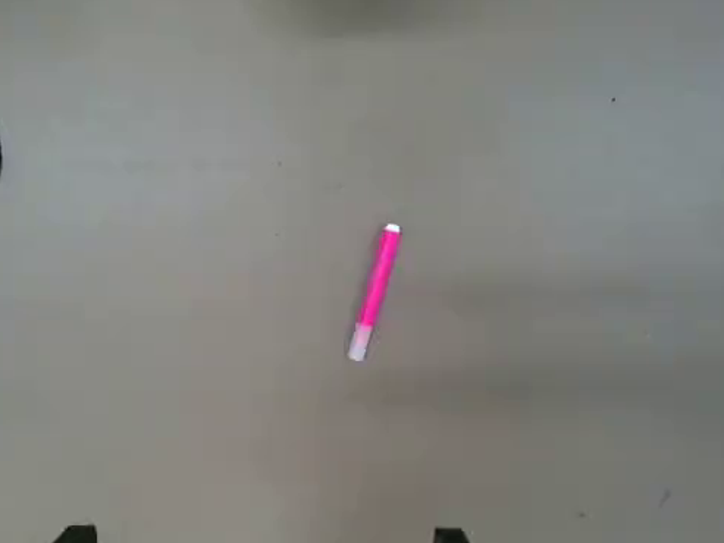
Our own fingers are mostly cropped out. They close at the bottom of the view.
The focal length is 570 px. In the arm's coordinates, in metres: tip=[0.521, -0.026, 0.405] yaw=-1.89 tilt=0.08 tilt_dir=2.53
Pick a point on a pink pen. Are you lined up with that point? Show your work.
Pink pen: at (389, 241)
Where the gripper would land: (307, 320)
Error right in the picture ~ 0.077 m
Error up in the picture ~ 0.075 m
Picture right, in the arm's axes = (cos(yaw), sin(yaw)) = (cos(-1.89), sin(-1.89)) = (-0.314, -0.949)
Picture up, in the arm's axes = (-sin(yaw), cos(yaw)) = (0.949, -0.314)
Move = error right * picture right + error up * picture up = 0.077 * (-0.314, -0.949) + 0.075 * (0.949, -0.314) = (0.047, -0.097) m
Goal = tip + move = (0.521, -0.026) + (0.047, -0.097) = (0.568, -0.123) m
Length of the move = sqrt(0.047**2 + (-0.097)**2) = 0.108 m
Lined up (within 0.02 m)? 0.108 >= 0.02, so no
